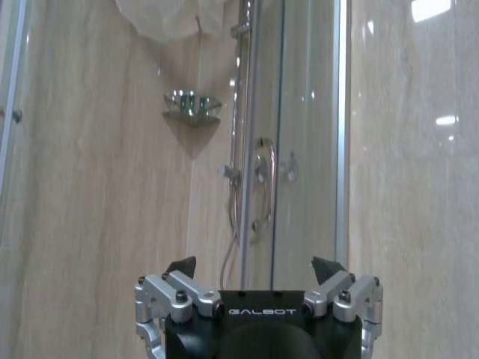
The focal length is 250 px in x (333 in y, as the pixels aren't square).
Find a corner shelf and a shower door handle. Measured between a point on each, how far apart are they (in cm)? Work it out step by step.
Corner shelf: pixel (192, 107), depth: about 130.6 cm
Shower door handle: pixel (263, 180), depth: about 54.4 cm
Offset in the image plane: about 43.5 cm
Depth offset = 130.6 - 54.4 = 76.2 cm
Total distance = sqrt(offset in the image plane^2 + depth offset^2) = sqrt(43.5^2 + 76.2^2) = 87.7 cm
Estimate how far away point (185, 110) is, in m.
1.298
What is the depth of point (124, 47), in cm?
114.4
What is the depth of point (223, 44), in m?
1.344
